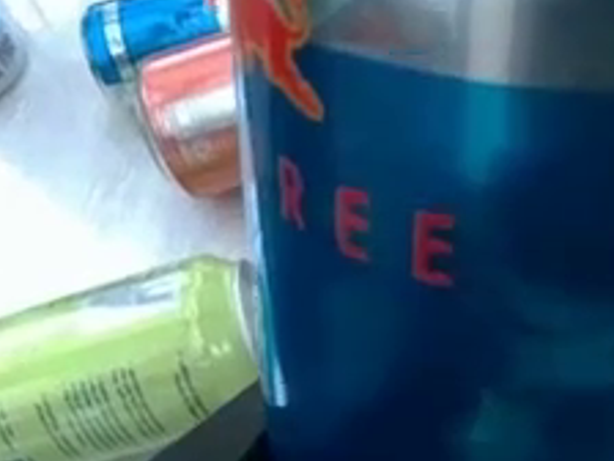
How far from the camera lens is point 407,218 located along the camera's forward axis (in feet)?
0.20

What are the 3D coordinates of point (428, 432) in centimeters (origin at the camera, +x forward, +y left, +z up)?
(6.7, -0.9, -1.6)

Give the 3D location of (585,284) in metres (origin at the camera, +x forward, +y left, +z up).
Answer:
(0.058, -0.019, -0.004)

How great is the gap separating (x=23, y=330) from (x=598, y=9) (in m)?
0.31

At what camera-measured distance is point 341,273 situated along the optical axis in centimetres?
6.7

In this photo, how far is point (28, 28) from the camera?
0.54 m

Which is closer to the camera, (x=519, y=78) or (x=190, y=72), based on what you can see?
(x=519, y=78)

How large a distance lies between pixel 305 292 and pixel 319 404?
0.01 meters

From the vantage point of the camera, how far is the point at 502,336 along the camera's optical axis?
61mm

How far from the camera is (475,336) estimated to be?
6.2cm

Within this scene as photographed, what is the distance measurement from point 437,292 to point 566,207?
0.037 ft

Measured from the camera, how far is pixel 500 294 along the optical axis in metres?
0.06

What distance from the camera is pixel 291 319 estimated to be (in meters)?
0.07

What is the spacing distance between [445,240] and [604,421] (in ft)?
0.06

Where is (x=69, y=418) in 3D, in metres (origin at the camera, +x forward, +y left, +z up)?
(0.323, 0.082, -0.067)

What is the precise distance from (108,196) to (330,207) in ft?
1.30

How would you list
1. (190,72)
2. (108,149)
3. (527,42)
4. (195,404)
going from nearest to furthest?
(527,42)
(195,404)
(190,72)
(108,149)

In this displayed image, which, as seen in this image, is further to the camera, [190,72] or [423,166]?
[190,72]

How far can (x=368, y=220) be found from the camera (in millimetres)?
63

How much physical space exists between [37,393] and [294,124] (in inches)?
11.07

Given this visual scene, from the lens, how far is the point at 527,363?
6.1 cm

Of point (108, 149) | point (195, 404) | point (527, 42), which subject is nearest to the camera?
point (527, 42)

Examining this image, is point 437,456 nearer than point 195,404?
Yes
